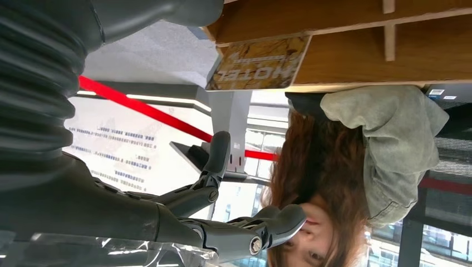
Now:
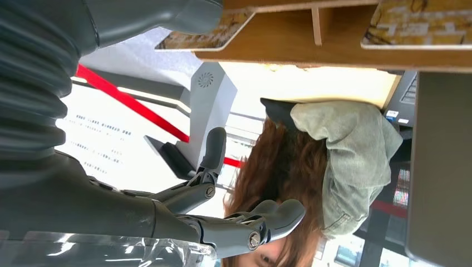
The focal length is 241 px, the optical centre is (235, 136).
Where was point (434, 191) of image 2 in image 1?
out of view
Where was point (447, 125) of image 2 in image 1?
out of view
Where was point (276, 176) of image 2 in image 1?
[311, 169]
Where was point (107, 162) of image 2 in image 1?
[136, 169]
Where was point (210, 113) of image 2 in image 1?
[231, 109]
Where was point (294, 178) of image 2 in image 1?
[331, 170]
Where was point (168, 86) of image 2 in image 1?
[182, 86]
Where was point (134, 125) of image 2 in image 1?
[156, 131]
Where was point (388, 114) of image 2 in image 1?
[432, 93]
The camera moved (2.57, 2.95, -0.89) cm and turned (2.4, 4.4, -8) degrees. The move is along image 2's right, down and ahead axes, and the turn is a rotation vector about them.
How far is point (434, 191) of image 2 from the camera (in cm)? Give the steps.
In image 1: out of view, so can't triangulate
Estimated depth ≈ 14.5 cm
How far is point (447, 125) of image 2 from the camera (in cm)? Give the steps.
In image 1: out of view, so can't triangulate
Estimated depth ≈ 17.3 cm
